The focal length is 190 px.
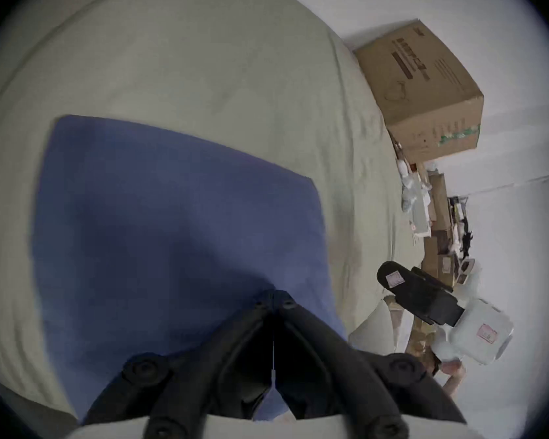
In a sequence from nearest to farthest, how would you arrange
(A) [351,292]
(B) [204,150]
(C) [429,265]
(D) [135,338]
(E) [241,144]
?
(D) [135,338]
(B) [204,150]
(E) [241,144]
(A) [351,292]
(C) [429,265]

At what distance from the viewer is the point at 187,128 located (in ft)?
0.392

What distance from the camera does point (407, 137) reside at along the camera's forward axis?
66.8 cm

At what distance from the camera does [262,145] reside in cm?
16.4

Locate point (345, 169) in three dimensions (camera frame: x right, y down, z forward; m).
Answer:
(0.108, -0.076, 0.264)

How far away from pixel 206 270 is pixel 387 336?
1.240 feet

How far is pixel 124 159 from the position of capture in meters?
0.086

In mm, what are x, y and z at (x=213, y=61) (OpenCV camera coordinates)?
(-62, -162, 139)

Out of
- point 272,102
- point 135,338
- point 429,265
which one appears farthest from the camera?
point 429,265

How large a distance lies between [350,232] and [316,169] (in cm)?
10.3

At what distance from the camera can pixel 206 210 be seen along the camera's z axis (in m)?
0.121

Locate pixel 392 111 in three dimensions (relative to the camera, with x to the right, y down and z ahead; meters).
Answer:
(0.504, -0.460, 0.603)

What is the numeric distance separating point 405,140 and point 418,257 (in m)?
0.554

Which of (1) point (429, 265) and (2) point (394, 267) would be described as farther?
(1) point (429, 265)

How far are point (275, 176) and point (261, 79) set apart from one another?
126mm

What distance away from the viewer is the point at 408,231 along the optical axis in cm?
54.8

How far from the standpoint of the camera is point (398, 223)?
0.450 m

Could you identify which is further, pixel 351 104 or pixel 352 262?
pixel 351 104

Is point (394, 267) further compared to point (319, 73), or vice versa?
point (319, 73)

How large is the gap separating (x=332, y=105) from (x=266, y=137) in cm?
20.7

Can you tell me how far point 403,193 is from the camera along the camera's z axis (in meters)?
0.580

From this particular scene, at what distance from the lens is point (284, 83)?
0.205 metres

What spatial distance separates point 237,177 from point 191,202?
0.137ft
